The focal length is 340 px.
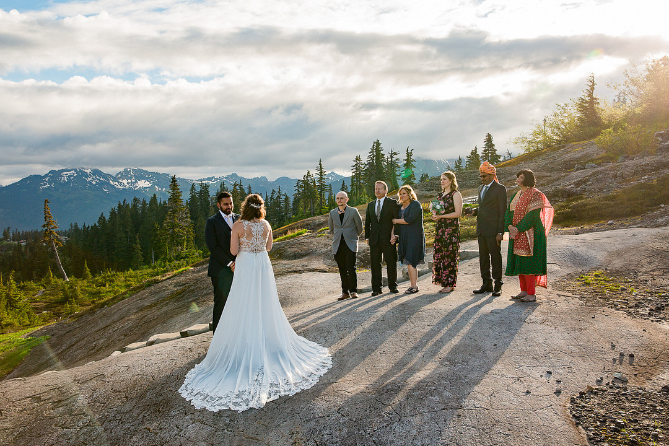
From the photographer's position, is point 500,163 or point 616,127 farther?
point 500,163

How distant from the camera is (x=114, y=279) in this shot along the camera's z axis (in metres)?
47.7

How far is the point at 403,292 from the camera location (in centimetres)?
870

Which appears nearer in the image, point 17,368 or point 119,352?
point 119,352

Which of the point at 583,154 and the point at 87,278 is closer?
the point at 583,154

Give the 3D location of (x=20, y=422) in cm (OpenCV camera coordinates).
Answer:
(-397, 253, 424)

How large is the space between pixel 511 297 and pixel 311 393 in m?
5.14

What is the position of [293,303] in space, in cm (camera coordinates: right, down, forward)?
(-128, 249, 1041)

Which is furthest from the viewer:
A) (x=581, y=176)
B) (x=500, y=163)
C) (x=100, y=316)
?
(x=500, y=163)

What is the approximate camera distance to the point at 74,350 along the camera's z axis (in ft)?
50.9

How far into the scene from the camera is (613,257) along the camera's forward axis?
1010 cm

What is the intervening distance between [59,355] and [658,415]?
68.8ft

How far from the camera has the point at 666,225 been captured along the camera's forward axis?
1260 centimetres

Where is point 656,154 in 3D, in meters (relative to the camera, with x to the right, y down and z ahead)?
(23.51, -5.00, 24.50)

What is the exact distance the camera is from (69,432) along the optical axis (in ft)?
13.0

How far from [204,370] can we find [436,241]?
5.74 meters

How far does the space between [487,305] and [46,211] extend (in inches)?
2430

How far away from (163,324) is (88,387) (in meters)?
8.46

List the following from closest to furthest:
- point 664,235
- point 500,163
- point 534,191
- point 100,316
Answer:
point 534,191
point 664,235
point 100,316
point 500,163

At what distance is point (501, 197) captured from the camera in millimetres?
7336

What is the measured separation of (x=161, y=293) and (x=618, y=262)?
780 inches

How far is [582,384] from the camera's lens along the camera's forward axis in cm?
406

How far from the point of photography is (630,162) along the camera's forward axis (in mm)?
23562
